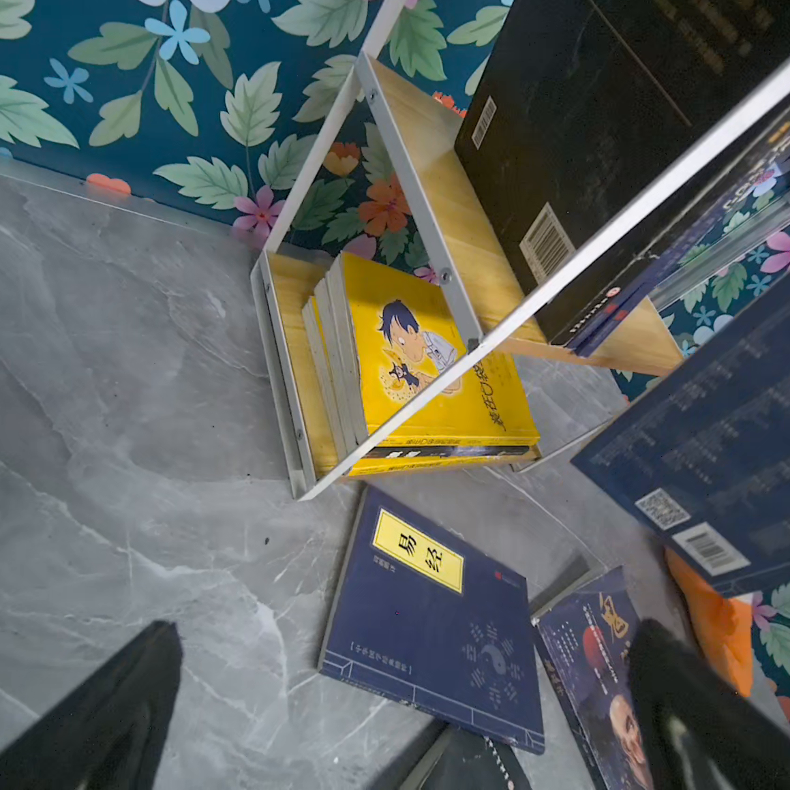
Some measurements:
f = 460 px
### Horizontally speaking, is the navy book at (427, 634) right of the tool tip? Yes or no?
Yes

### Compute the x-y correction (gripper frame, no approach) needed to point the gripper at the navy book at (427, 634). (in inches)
right 0.7 / down 8.9

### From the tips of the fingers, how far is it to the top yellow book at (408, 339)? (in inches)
11.8

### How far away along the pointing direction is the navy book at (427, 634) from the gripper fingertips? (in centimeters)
17.0

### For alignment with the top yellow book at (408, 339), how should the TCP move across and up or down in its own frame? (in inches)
right 0.2 / down 2.0

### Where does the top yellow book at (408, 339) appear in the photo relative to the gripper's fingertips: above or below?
Above

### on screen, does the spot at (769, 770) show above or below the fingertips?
Below

